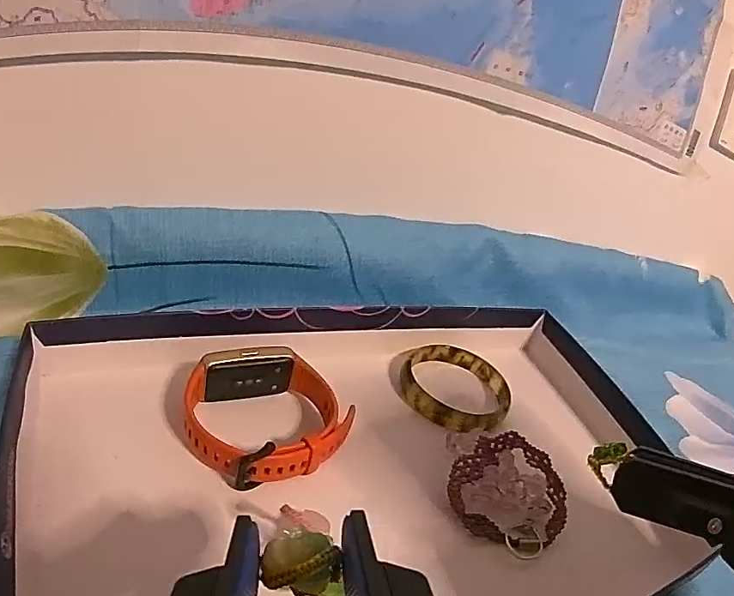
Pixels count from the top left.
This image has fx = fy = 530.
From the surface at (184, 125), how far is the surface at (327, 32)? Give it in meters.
0.099

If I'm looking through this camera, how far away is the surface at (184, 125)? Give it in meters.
0.280

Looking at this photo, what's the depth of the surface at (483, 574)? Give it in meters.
0.184

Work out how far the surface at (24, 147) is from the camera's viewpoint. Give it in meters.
0.246

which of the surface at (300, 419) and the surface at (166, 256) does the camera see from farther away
surface at (166, 256)

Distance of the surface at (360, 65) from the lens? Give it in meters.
0.299

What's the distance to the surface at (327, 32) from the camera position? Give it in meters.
0.280

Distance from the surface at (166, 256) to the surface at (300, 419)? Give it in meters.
0.132

